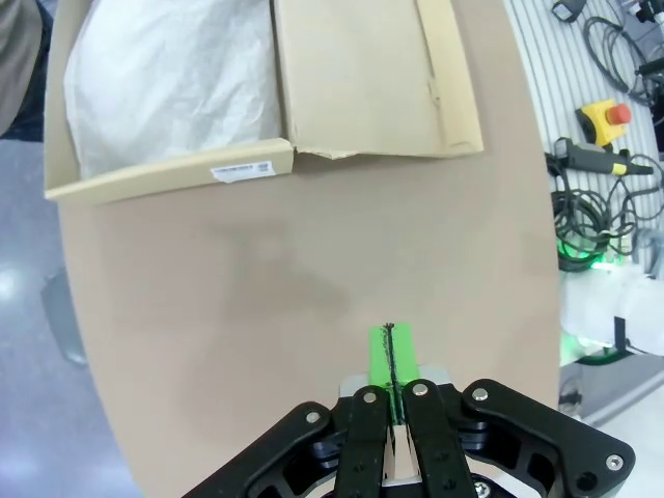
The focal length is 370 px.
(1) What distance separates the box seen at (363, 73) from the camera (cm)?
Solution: Around 31.2 centimeters
